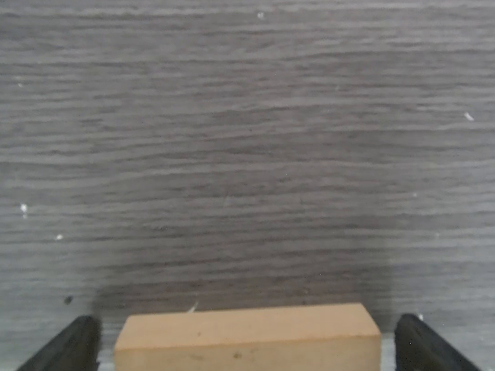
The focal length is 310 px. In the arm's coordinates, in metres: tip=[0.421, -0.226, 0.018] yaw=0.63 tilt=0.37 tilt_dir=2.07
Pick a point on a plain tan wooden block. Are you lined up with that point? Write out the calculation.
Plain tan wooden block: pixel (279, 363)
Where the gripper would land: (238, 339)
Offset right in the picture ~ 0.010 m
Offset up in the picture ~ 0.002 m
Picture right, in the arm's axes = (cos(yaw), sin(yaw)) = (cos(0.63), sin(0.63)) = (0.808, 0.589)
Picture up, in the arm's axes = (-sin(yaw), cos(yaw)) = (-0.589, 0.808)
Move = offset right * picture right + offset up * picture up = 0.010 * (0.808, 0.589) + 0.002 * (-0.589, 0.808) = (0.007, 0.008) m
Target = tip + move = (0.421, -0.226) + (0.007, 0.008) = (0.428, -0.218) m
Length of the move = sqrt(0.007**2 + 0.008**2) = 0.011 m
Lined up (within 0.02 m)? 0.011 < 0.02, so yes
